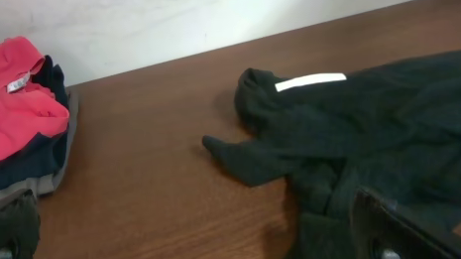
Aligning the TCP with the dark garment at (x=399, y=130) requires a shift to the right.
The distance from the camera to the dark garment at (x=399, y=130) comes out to 34 cm.
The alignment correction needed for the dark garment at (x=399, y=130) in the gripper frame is 21 cm to the right and 11 cm down.
